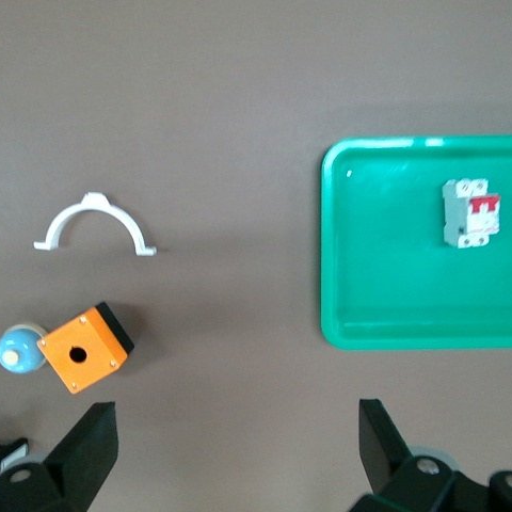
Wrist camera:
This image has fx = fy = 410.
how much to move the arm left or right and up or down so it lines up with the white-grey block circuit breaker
9.6 in to the right; 3.1 in up.
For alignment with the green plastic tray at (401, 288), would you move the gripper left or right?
Right.
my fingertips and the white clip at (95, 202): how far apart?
16.6 in.
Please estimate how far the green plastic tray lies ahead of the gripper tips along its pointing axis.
14.8 in.
